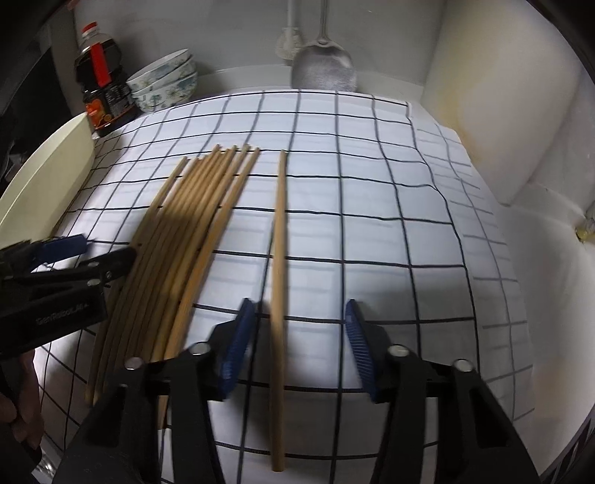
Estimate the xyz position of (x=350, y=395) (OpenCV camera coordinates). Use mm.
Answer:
(27, 74, 102)

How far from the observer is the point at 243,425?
0.302ft

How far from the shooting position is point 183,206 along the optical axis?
0.540ft

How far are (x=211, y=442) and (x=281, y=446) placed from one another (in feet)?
0.23

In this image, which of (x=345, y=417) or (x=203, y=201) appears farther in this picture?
(x=203, y=201)

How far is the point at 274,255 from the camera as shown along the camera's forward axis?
14.5cm

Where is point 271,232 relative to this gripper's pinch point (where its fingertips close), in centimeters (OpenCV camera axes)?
(-2.0, -5.1, 2.8)

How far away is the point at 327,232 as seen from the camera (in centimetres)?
15.6

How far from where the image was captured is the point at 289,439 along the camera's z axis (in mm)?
89

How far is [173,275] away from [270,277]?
0.06 m

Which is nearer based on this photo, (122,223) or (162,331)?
(162,331)

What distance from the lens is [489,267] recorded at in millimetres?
140

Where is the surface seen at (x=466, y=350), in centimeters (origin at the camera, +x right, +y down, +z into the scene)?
(10.7, 6.2, 10.8)

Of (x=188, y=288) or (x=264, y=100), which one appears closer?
(x=188, y=288)

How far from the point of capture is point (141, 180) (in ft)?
0.63

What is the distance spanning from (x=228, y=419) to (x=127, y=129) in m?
0.41

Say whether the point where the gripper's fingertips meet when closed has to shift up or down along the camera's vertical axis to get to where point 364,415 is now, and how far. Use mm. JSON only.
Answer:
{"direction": "down", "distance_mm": 48}

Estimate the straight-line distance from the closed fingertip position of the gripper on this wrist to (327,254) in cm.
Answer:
4.4

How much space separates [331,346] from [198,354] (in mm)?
73

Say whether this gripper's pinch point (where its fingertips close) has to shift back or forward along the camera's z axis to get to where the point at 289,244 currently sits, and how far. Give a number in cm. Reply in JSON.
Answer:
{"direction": "forward", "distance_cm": 2.3}

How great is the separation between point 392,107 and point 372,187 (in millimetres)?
156

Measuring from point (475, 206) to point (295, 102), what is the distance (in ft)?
0.79

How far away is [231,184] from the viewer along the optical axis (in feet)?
0.59

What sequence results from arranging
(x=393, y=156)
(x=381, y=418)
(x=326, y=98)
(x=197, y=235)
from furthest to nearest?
(x=326, y=98) → (x=393, y=156) → (x=197, y=235) → (x=381, y=418)

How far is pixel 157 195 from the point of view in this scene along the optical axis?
175mm

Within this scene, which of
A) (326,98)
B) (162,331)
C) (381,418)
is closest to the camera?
(381,418)

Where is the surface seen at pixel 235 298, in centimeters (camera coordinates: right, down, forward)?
(-3.8, 2.6, 13.2)
